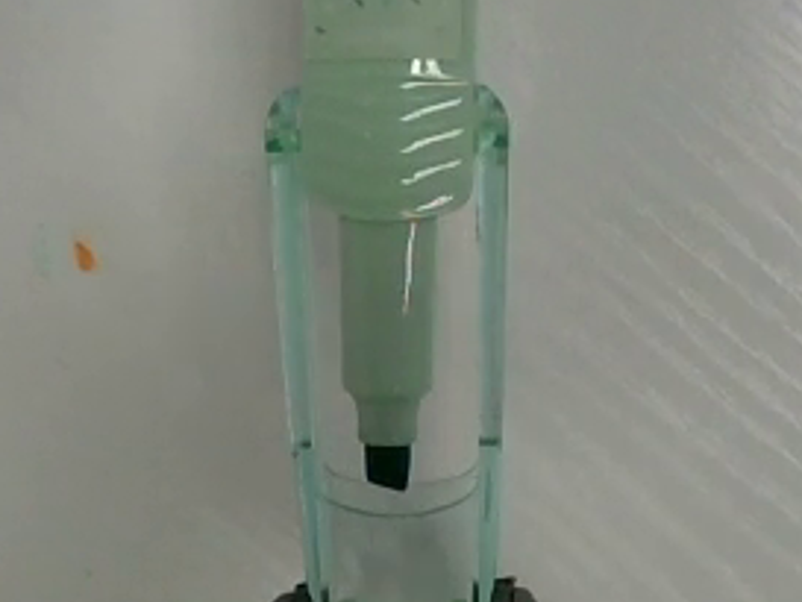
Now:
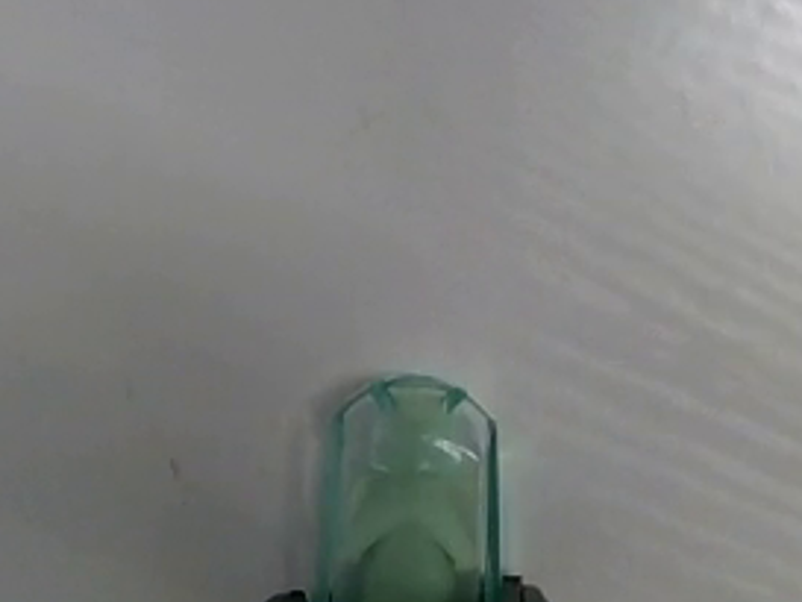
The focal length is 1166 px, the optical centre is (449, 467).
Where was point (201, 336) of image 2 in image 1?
out of view
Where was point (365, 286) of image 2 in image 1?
out of view
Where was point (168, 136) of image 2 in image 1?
out of view
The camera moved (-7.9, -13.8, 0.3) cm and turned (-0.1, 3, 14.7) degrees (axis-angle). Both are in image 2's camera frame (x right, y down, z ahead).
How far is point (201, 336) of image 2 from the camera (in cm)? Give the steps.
Same point in image 1: out of view, so can't triangulate
Depth ≈ 14.3 cm
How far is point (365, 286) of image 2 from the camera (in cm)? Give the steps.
Same point in image 1: out of view, so can't triangulate
Depth ≈ 14.1 cm
